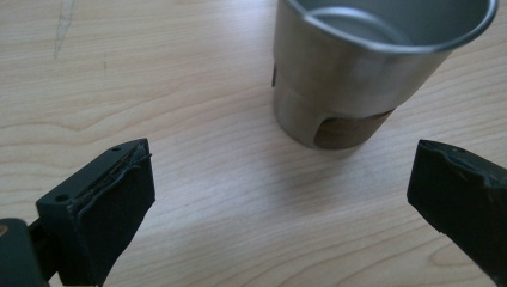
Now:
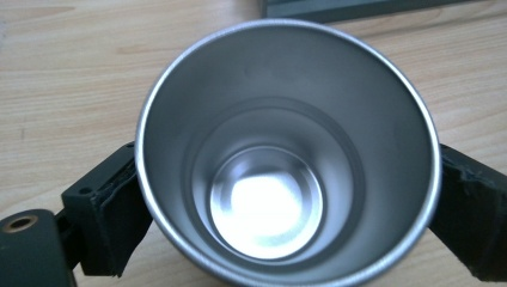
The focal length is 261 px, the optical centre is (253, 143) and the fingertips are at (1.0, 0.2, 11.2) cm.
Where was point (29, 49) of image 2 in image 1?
[98, 3]
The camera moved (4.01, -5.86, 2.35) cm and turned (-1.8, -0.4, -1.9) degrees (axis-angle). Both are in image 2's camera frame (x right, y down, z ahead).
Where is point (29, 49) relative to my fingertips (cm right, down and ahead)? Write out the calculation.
Same point in image 1: (98, 3)
Lens distortion: small
With the camera's turn undone = (98, 3) rotated by (1.8, 0.4, 1.9) degrees = (103, -12)
Shift in x = 103 - 29 = 74 px
Pixels from centre = 103 - 253 = -150 px
Depth = (focal length * move right - pixels from centre * move ahead) / shift = (261 * 4.01 - (-150) * 2.35) / 74 = (1046.61 - (-352.5)) / 74 = 1399.11 / 74 = 18.9 cm
Right of the camera ≈ -16.5 cm
Down from the camera ≈ -6.9 cm
From the fingertips = (right, down, depth) - fingertips = (-16.5, -6.9, 18.9) - (1.0, 0.2, 11.2) = (-17.5, -7.1, 7.7) cm
If I closed now, would that point be between the fingertips? no
